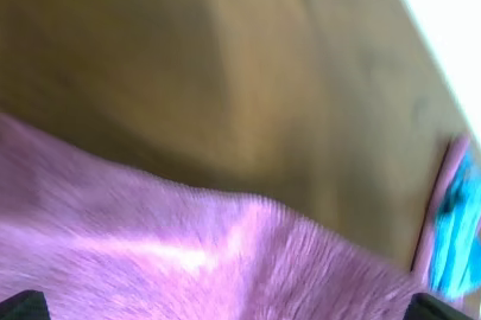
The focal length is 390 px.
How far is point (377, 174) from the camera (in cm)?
37.6
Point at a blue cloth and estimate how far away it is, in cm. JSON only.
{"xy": [460, 255], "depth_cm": 50.8}
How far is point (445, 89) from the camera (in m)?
0.51
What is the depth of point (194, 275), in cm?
20.1
